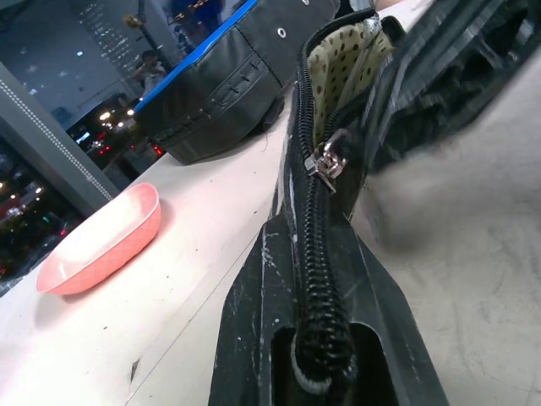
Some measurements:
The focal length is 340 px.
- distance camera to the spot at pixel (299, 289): 6.2 cm.
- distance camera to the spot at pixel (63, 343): 27.0 cm.
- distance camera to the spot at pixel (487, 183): 16.9 cm.
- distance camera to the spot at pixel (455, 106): 7.9 cm.
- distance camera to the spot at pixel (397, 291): 6.5 cm.
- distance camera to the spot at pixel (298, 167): 8.2 cm.
